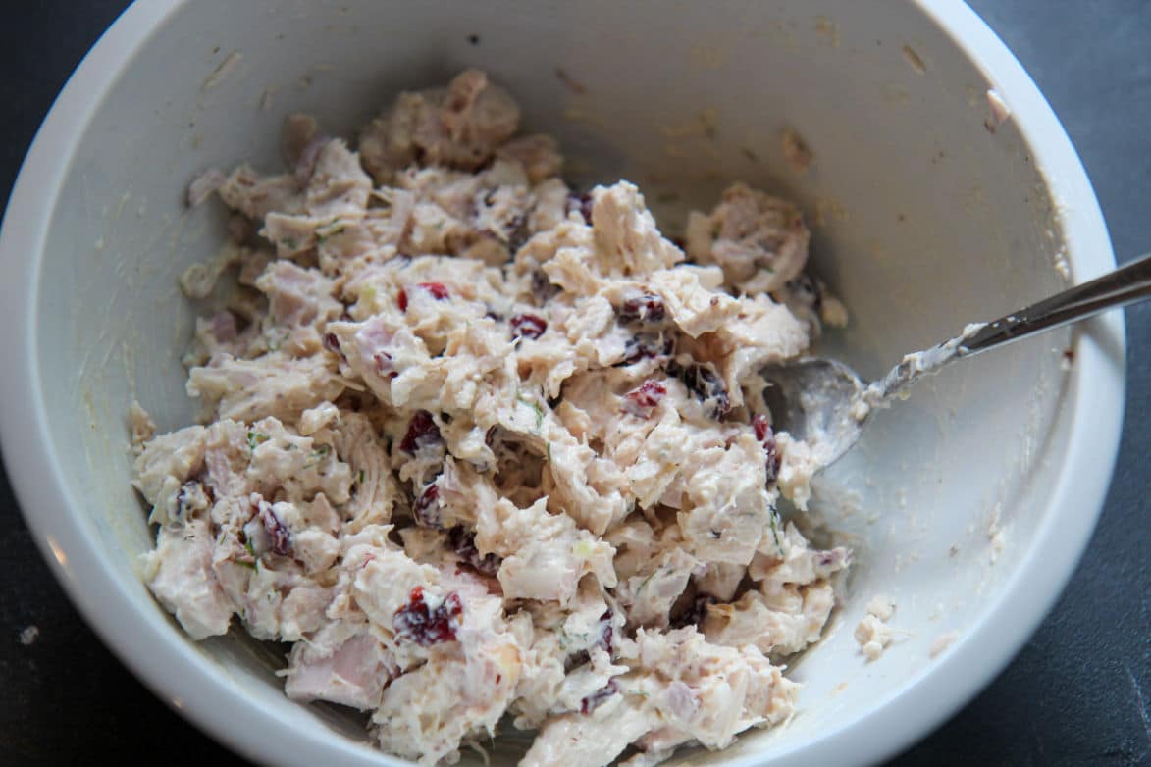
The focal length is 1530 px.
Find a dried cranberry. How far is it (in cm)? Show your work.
Location: (427, 619)
Endpoints: (392, 625), (461, 613)
Span in pixels = sqrt((461 - 392)^2 + (625 - 613)^2) = 70 px
Real span ≈ 1.7 cm
Distance = focal length * real span / span in pixels = 1530 * 1.7 / 70 = 37.2 cm
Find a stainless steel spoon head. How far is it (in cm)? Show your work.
Location: (817, 404)
Endpoints: (769, 365), (858, 438)
Span in pixels = sqrt((858 - 769)^2 + (438 - 365)^2) = 115 px
Real span ≈ 3.1 cm
Distance = focal length * real span / span in pixels = 1530 * 3.1 / 115 = 41.2 cm
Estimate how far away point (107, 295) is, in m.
0.385
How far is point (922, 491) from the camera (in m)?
0.409
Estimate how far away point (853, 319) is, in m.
0.446
